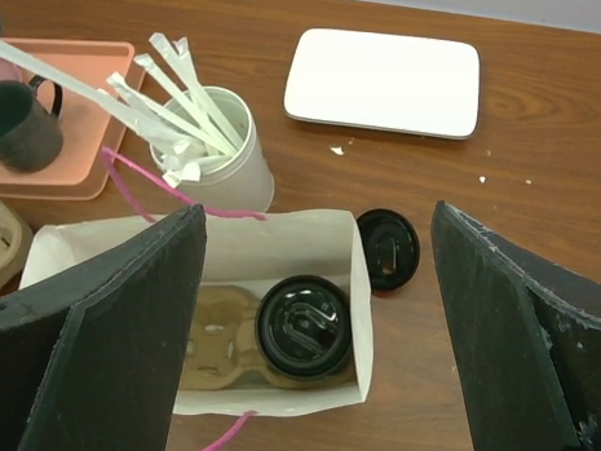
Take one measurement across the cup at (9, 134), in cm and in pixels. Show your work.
Actual size ~ 10.8 cm
Endpoints: (9, 80), (9, 168)
Size in pixels = 168 - 80 = 88 px
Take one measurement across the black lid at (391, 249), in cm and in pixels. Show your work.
Actual size ~ 8.4 cm
Endpoints: (383, 210), (399, 286)
Size in pixels = sqrt((399 - 383)**2 + (286 - 210)**2) = 78 px
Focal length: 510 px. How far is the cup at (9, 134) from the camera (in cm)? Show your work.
Depth = focal length * actual size / size in pixels = 510 * 10.8 / 88 = 62.6 cm
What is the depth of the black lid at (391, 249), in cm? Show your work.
Depth = focal length * actual size / size in pixels = 510 * 8.4 / 78 = 54.9 cm
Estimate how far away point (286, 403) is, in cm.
32.1
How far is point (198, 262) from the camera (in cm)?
14.3
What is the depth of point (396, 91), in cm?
66.5
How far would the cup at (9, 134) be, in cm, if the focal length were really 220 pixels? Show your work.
Depth = focal length * actual size / size in pixels = 220 * 10.8 / 88 = 27.0 cm
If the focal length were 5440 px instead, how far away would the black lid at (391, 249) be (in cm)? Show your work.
Depth = focal length * actual size / size in pixels = 5440 * 8.4 / 78 = 585.8 cm
